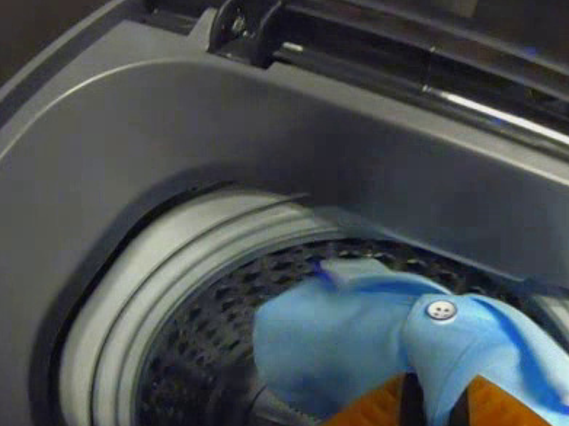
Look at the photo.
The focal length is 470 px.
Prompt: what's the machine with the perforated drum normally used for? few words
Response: washing clothes

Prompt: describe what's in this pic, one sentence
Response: A gripper with orange fingers is at a light blue garment with a white button, over the open drum of a grey top-loading washing machine.

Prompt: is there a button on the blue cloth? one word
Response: Yes

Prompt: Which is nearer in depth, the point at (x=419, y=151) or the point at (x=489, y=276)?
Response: The point at (x=419, y=151)

